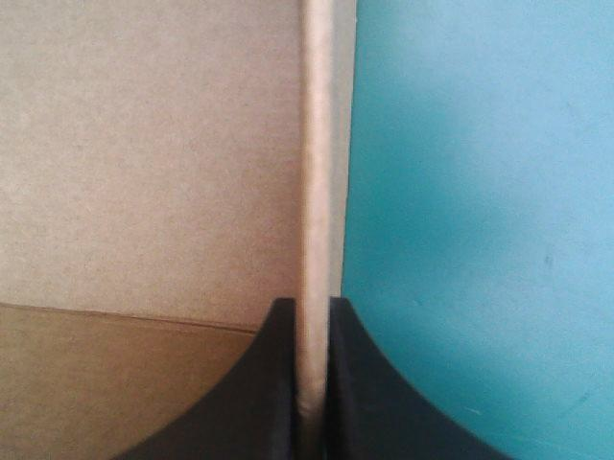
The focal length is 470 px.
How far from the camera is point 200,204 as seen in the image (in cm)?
18.2

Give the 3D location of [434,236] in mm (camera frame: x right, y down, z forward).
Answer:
(46, 10, 169)

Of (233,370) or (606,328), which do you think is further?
(606,328)

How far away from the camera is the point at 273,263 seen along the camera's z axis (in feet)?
0.58

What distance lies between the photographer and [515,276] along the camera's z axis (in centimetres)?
16.6

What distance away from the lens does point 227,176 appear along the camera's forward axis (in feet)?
0.59

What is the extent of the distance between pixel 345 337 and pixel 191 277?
0.340 ft

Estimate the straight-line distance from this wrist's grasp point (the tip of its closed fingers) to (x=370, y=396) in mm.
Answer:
47

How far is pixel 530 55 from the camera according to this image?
0.498 feet

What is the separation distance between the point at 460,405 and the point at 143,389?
11.4 centimetres

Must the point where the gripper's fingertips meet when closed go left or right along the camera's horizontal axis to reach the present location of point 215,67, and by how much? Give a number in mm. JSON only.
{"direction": "left", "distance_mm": 35}

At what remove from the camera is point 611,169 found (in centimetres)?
15.3

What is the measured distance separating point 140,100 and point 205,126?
0.03m

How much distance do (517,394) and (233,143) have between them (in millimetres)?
139

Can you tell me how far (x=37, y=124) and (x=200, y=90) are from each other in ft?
0.23

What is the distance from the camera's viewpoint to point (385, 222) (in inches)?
6.78

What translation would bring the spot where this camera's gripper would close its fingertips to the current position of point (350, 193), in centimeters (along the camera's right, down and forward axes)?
(1.5, -3.8, 5.1)

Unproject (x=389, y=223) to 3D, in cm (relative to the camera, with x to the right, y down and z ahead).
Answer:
(3.0, 0.6, 17.2)

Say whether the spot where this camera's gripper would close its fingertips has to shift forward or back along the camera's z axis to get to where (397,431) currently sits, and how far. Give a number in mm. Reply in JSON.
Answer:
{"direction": "back", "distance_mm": 56}

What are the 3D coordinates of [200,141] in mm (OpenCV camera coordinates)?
(-40, -25, 180)

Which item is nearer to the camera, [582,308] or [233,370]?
[233,370]

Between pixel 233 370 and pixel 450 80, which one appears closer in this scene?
pixel 233 370

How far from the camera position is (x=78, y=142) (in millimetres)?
190

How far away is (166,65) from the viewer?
0.18 m

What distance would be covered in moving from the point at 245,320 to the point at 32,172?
4.19 inches
